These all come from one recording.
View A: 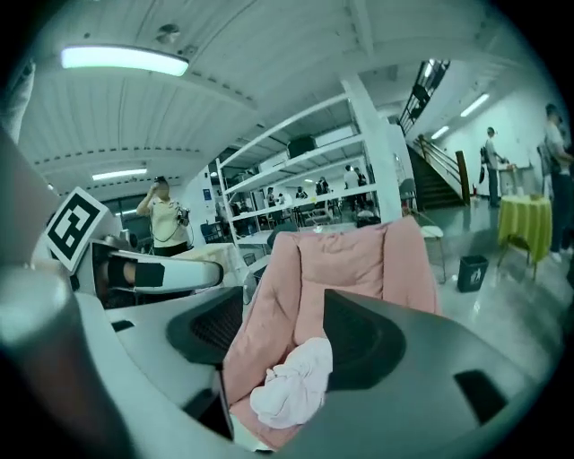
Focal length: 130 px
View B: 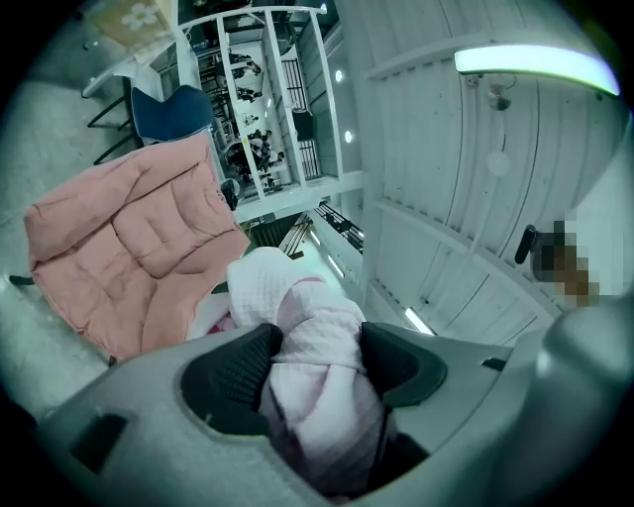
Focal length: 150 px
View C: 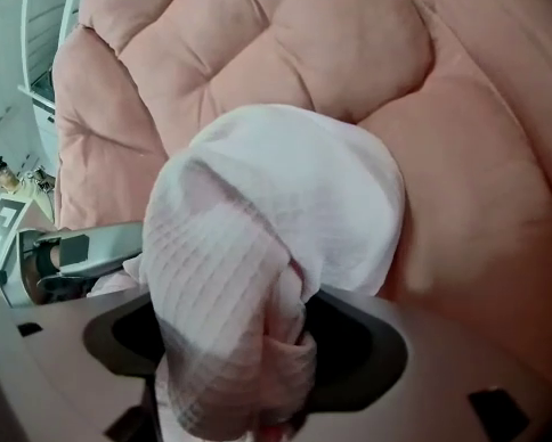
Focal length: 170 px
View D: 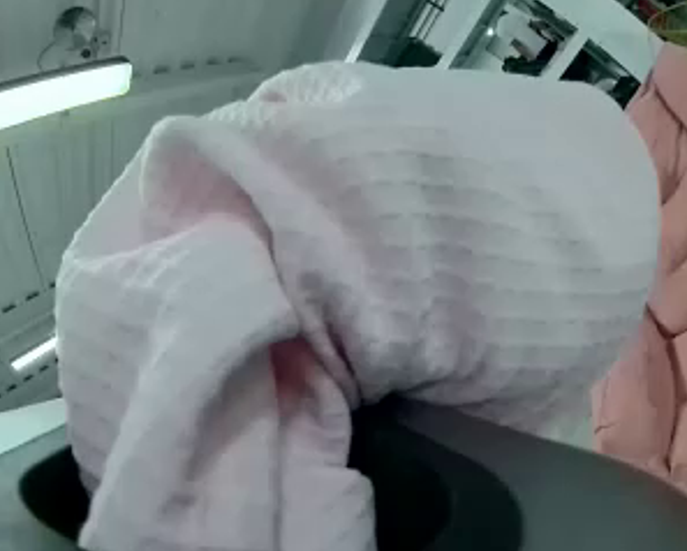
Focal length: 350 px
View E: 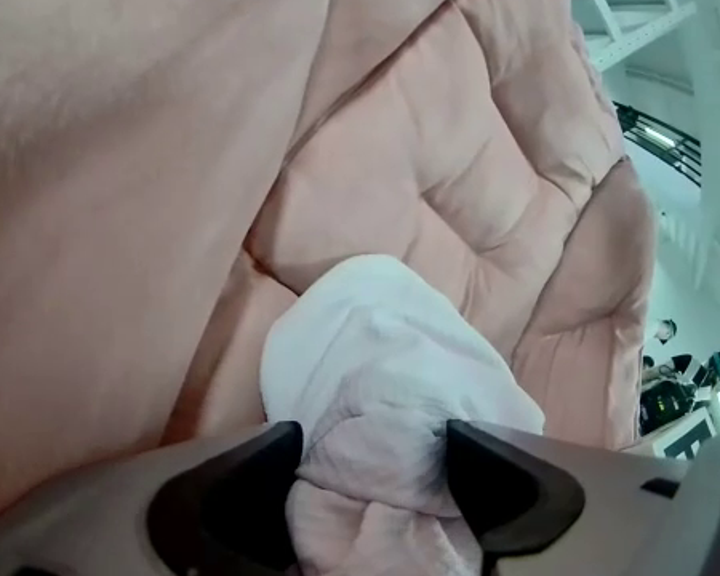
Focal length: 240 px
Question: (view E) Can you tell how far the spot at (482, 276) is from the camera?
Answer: 0.27 m

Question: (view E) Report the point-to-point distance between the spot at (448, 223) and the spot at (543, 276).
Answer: 0.16 m

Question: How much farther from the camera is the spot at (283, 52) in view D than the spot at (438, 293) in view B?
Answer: 0.53 m

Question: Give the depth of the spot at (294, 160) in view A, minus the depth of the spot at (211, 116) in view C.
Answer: 1.03 m

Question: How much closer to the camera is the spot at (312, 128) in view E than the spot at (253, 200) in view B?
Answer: 1.36 m

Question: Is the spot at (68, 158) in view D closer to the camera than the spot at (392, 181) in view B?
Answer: Yep

